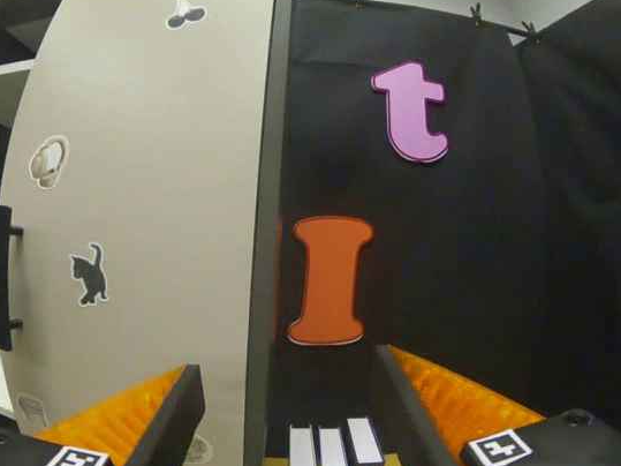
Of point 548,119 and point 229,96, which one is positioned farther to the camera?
point 548,119

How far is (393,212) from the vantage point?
75.4cm

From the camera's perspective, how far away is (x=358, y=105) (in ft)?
2.545

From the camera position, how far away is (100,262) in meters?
0.255

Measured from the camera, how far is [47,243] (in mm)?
247

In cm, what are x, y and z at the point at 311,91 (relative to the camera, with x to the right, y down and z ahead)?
(0.8, -36.2, 77.5)

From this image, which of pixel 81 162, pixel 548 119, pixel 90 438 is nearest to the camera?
pixel 90 438

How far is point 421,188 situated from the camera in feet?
2.499

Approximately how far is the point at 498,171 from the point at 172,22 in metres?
0.757

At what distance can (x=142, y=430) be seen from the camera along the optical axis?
0.290ft

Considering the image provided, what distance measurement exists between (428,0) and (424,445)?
5.204ft

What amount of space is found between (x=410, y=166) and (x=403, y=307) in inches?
13.35

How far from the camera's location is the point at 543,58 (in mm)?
751

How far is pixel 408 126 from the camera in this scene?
77.5 cm

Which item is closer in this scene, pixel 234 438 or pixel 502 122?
pixel 234 438

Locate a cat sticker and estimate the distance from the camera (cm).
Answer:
(90, 272), 25.3 cm

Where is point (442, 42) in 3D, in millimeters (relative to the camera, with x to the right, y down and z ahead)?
(370, -564, 810)

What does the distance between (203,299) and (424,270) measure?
576mm
